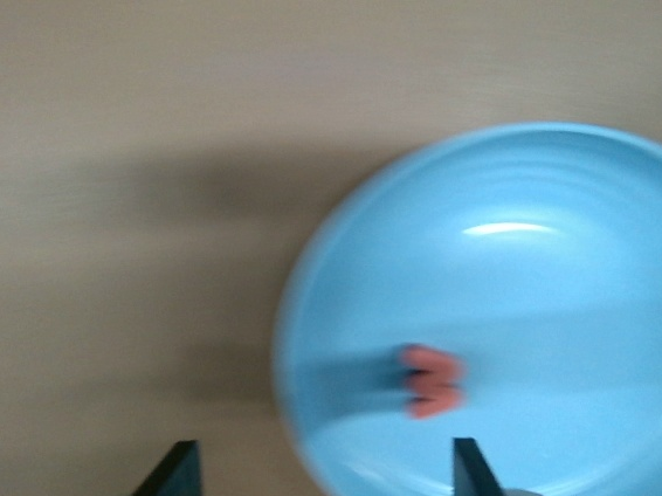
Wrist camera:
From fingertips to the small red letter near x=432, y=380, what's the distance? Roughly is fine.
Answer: Measured from the fingertips, the small red letter near x=432, y=380 is 6 centimetres away.
